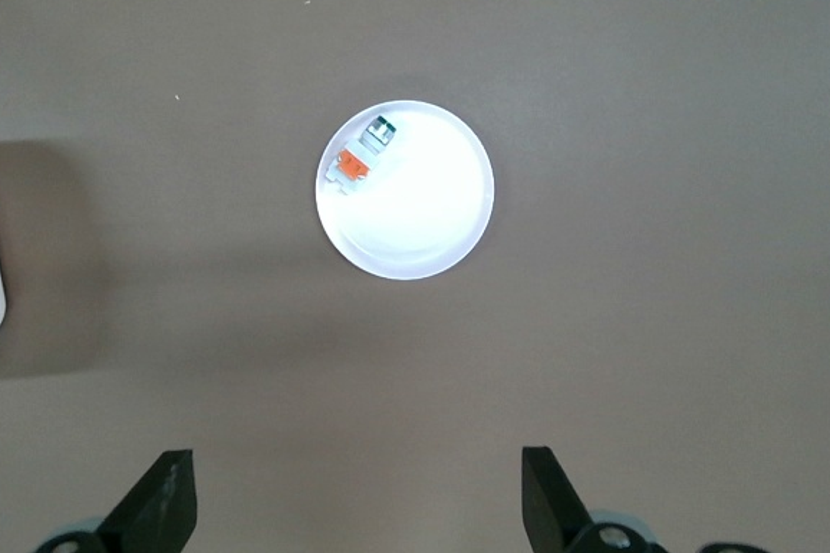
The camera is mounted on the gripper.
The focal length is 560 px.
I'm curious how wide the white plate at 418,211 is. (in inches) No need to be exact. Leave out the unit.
7
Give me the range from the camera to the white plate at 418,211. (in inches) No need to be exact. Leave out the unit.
23
